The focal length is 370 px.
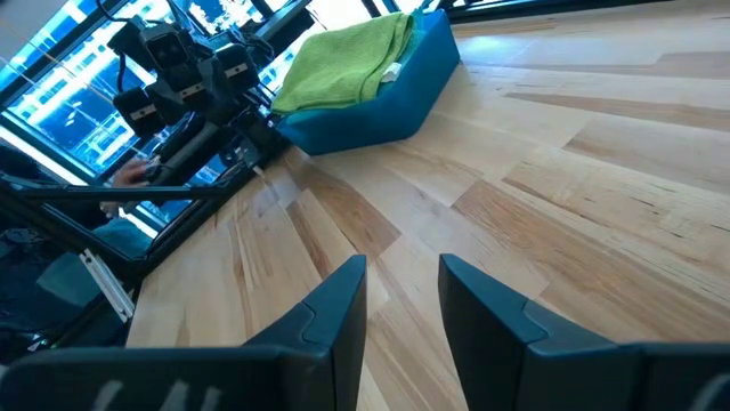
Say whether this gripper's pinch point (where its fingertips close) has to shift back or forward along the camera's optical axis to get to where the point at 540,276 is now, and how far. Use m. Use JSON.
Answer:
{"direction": "forward", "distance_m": 0.125}

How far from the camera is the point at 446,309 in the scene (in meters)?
0.097

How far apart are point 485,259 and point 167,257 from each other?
0.647 m

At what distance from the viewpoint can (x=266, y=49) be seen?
0.554 meters

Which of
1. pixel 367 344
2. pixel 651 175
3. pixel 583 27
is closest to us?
pixel 651 175

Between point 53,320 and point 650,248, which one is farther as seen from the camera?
point 53,320

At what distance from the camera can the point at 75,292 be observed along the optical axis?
75.0 cm

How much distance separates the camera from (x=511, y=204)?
0.943 ft

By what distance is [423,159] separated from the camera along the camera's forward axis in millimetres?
405

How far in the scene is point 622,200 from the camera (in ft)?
0.774

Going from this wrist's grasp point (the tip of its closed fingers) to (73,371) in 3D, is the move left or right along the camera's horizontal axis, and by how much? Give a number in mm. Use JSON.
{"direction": "left", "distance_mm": 39}

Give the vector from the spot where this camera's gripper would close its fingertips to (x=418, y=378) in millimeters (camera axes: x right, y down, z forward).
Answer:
(20, 91, 128)

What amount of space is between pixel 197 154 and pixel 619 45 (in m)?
1.009

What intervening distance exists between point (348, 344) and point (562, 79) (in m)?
0.371

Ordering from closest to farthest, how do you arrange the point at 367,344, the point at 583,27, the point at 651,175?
1. the point at 651,175
2. the point at 367,344
3. the point at 583,27

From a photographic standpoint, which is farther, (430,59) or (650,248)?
(430,59)

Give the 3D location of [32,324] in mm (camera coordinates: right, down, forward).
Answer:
(-639, 222, 692)

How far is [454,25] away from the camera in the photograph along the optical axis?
624 millimetres

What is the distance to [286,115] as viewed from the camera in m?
0.559

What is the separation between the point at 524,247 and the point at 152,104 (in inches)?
19.47

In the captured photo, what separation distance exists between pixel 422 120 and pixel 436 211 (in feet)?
0.553

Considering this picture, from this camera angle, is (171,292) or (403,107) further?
(171,292)

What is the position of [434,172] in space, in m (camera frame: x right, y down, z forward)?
(0.064, -0.035, 0.375)

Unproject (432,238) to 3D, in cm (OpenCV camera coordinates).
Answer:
(5.3, 2.6, 31.5)

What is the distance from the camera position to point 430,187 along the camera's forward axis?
0.363 meters

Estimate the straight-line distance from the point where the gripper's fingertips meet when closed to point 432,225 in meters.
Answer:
0.221

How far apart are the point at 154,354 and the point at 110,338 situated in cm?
78.1
